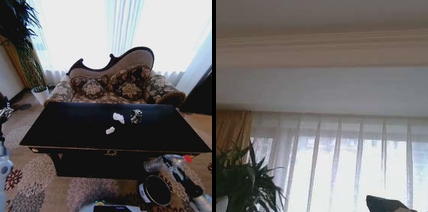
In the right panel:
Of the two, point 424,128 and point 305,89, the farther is point 424,128.
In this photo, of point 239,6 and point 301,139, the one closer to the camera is point 239,6.
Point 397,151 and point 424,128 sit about 0.30 meters from each other.
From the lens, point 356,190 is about 2.38 meters away.
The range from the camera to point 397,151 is 2.51 meters.
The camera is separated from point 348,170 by 2.47 meters.
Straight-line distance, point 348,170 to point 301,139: 0.51 meters.
